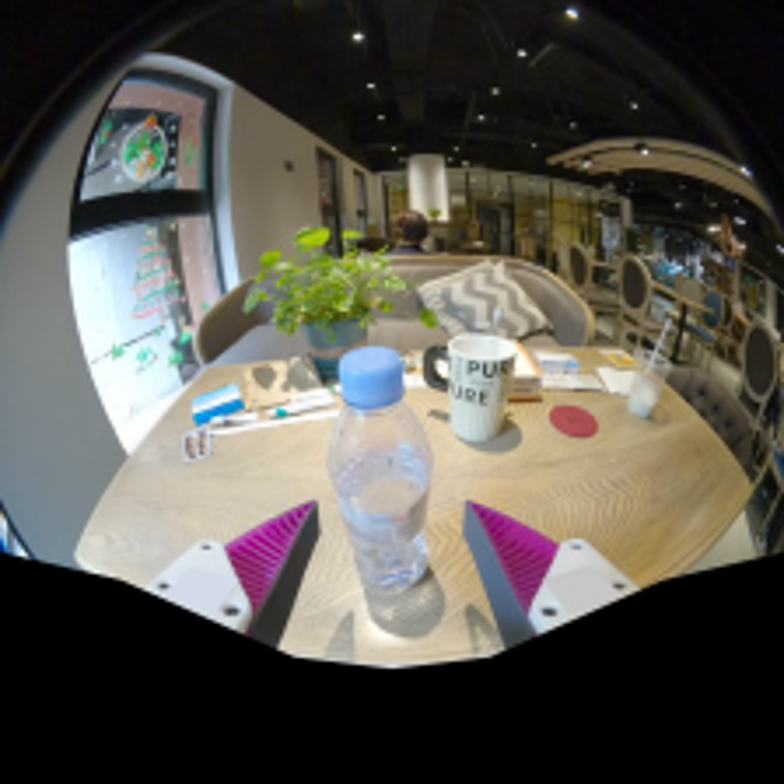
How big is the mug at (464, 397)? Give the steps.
True size ≈ 13.8 cm
Edge pixels: (460, 435), (472, 338)
Size in pixels = √((472 − 460)² + (435 − 338)²) = 98 px
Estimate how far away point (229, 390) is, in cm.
52.3
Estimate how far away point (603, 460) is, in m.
0.35
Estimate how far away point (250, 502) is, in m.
0.33
